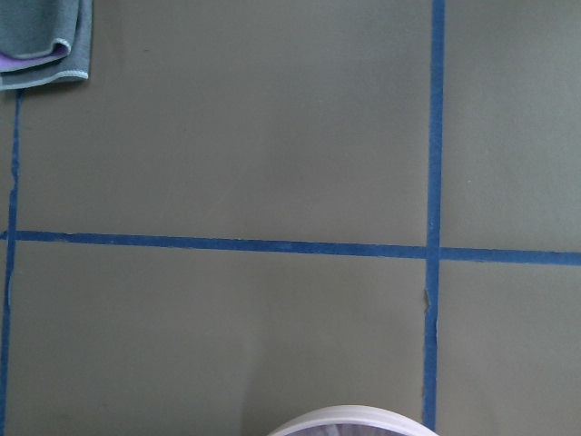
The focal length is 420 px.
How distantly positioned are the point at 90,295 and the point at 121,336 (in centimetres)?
5.0

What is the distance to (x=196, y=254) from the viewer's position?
0.379m

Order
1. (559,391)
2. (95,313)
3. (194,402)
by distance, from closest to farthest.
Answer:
(559,391), (194,402), (95,313)

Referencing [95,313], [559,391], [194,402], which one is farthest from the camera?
[95,313]

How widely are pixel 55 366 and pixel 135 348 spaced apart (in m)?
0.088

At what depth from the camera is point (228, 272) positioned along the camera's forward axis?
0.372 meters

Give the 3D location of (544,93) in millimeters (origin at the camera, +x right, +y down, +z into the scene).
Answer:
(196, -96, 324)

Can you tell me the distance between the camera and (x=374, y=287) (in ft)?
1.133

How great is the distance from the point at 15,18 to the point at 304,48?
0.969ft

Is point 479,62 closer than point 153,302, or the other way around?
point 479,62

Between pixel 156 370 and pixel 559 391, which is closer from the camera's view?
pixel 559 391

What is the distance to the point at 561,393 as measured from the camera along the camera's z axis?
0.314 m

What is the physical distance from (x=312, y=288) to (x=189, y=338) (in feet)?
0.400

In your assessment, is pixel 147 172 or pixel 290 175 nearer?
pixel 290 175

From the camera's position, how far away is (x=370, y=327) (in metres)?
0.345

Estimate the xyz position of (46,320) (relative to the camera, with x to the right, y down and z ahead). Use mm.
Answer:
(-238, 101, 408)

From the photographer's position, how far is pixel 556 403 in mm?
315

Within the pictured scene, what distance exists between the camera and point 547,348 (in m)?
0.317

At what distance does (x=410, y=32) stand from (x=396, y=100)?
0.058 meters

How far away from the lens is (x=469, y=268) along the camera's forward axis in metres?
0.331

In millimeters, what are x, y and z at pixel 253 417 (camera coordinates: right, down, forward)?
(-33, 173, 362)

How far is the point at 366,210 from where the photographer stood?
349 millimetres

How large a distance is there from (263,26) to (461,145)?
7.87 inches
